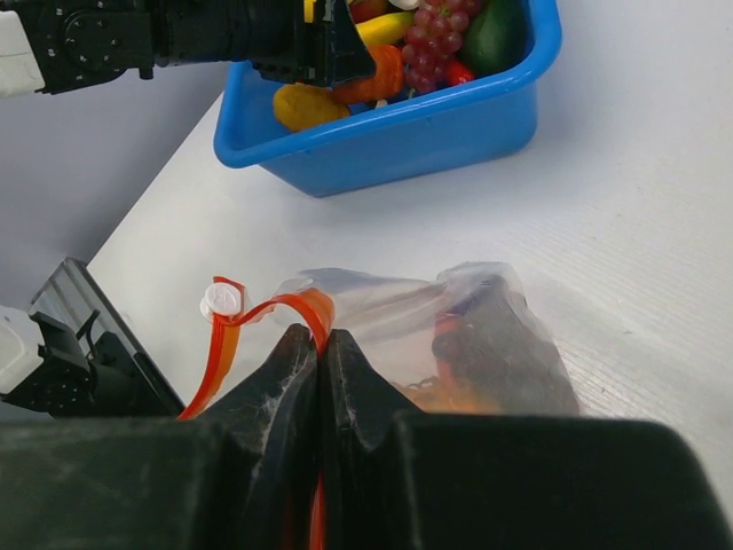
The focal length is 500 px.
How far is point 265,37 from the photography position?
385 mm

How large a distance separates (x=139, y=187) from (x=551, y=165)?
0.60 metres

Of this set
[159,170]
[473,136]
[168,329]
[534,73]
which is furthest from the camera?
[159,170]

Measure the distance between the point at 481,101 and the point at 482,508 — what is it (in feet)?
1.20

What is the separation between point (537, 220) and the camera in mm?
436

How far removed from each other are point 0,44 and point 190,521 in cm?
35.7

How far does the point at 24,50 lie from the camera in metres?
0.28

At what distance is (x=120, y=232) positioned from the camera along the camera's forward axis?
694 mm

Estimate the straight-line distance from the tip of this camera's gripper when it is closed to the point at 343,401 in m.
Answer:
0.06

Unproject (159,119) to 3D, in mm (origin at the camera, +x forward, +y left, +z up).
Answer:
(711, 308, 232)

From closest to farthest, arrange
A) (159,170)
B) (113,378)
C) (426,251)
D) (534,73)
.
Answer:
(534,73) < (426,251) < (113,378) < (159,170)

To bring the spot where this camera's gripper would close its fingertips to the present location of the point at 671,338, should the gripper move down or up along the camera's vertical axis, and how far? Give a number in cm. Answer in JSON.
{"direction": "down", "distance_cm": 2.7}

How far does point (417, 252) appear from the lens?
473 millimetres

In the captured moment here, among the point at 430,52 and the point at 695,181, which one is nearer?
the point at 695,181

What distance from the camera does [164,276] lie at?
24.27 inches

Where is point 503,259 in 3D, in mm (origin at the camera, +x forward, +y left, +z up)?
(434, -117, 13)

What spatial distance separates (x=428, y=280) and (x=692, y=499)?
0.42m

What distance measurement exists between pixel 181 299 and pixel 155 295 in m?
0.05

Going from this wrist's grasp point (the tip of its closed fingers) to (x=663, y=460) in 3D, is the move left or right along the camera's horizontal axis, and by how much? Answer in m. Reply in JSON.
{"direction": "right", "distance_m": 0.034}

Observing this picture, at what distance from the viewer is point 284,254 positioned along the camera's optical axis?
1.780ft

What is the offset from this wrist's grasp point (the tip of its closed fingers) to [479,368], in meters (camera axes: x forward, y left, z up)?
(0.202, -0.092, -0.047)

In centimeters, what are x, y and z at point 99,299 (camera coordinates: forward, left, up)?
(64.5, 36.5, -3.4)

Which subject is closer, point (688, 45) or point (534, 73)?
point (534, 73)

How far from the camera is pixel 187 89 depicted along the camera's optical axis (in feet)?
2.35

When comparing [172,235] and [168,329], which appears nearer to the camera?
[168,329]

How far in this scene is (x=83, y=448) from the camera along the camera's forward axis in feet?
0.10

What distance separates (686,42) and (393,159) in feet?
0.87
